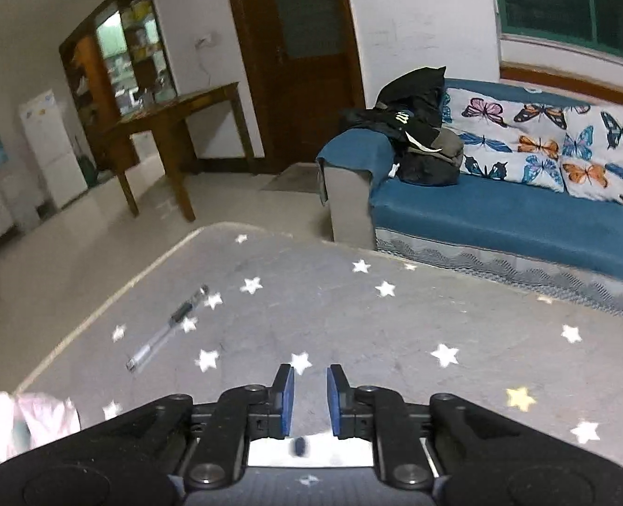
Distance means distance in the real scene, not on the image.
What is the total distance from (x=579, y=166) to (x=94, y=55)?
467.4 cm

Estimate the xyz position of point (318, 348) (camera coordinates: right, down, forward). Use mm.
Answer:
(6, 91, 320)

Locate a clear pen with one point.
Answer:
(167, 329)

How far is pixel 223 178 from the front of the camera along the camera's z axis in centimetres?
273.2

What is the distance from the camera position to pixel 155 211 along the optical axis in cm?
249.1

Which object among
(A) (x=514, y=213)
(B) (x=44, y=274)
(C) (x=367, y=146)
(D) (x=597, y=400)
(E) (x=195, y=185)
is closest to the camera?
(D) (x=597, y=400)

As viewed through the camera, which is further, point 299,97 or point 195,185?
point 195,185

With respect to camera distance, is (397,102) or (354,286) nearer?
(354,286)

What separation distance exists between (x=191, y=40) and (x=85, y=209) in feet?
6.651

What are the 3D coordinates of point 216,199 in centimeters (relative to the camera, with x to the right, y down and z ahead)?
(-67.4, -39.5, 240.3)

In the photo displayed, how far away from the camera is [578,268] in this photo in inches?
34.09

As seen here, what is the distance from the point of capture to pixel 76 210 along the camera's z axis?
315.1 centimetres

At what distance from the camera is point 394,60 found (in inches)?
65.21

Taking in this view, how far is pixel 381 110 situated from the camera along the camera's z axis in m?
1.373

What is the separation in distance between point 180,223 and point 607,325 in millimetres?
2299

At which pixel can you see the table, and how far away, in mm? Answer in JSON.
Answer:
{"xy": [401, 338], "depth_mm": 314}

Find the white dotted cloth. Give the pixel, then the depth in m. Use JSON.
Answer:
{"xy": [308, 451], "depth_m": 0.235}

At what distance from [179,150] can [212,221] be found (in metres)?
1.196

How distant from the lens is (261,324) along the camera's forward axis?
359 millimetres

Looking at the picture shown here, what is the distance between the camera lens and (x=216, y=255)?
488 mm
